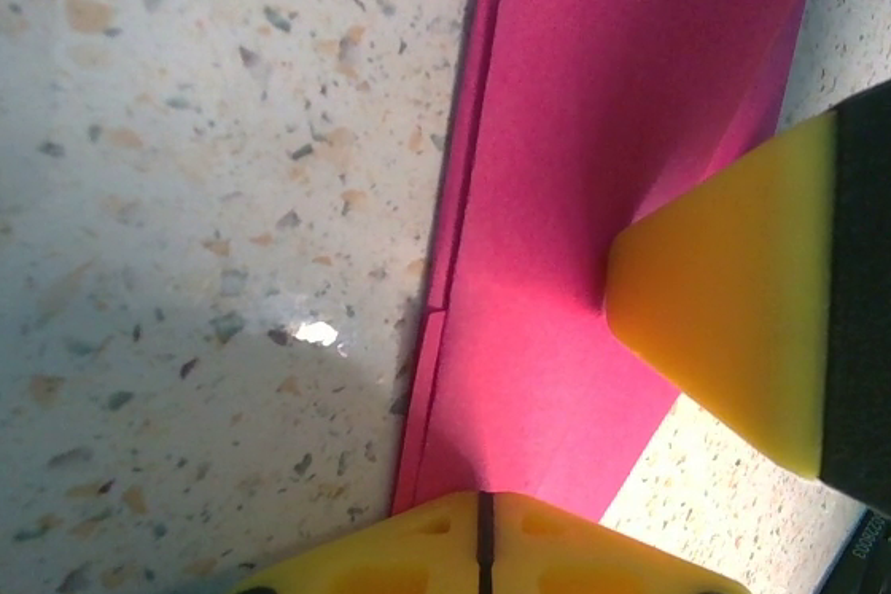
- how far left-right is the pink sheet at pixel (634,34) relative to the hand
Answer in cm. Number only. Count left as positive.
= -2
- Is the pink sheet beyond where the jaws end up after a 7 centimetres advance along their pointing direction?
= No
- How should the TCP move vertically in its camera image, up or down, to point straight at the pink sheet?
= up
